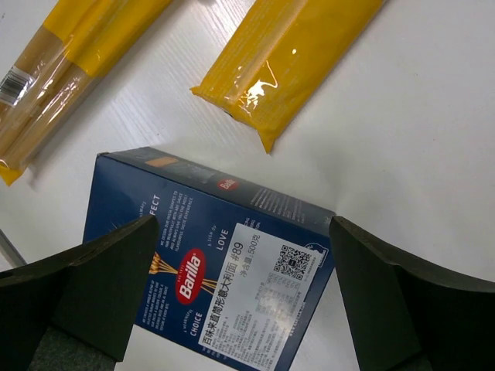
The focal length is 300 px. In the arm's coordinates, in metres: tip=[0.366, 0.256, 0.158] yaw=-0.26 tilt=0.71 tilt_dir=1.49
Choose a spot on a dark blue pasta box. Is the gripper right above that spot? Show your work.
Dark blue pasta box: at (241, 268)
Spot straight below the gripper: (271, 177)
Offset right in the image ≈ -0.014 m
Offset up in the image ≈ -0.056 m
Image right, in the arm's axes = (cos(yaw), sin(yaw)) = (cos(-0.26), sin(-0.26)) = (0.966, -0.257)
Image up, in the arm's axes = (-sin(yaw), cos(yaw)) = (0.257, 0.966)
Move = offset right × image right + offset up × image up = -0.014 × (0.966, -0.257) + (-0.056) × (0.257, 0.966) = (-0.028, -0.050) m
Goal = tip + move = (0.366, 0.256) + (-0.028, -0.050) = (0.338, 0.206) m
Length of the move = √((-0.028)² + (-0.050)²) = 0.057 m
Lined up (within 0.02 m)? 0.057 ≥ 0.02, so no
